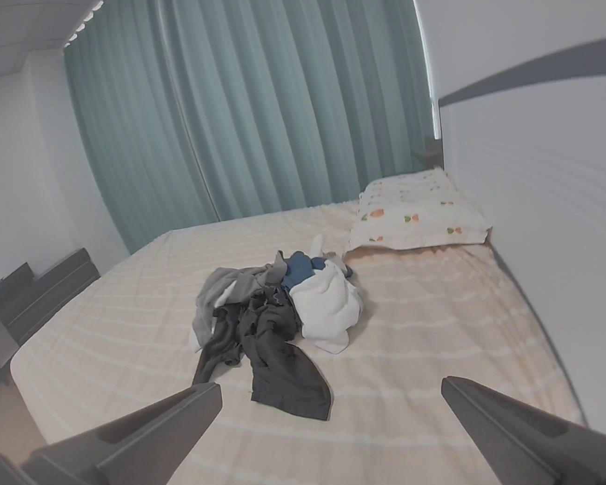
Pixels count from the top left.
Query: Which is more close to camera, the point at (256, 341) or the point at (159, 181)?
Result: point at (256, 341)
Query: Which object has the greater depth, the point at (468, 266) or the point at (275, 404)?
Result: point at (468, 266)
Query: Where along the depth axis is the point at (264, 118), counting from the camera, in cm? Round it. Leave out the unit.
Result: 156
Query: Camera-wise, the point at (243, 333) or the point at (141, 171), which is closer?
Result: point at (243, 333)
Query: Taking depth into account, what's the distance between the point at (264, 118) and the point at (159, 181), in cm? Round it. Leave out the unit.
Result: 122
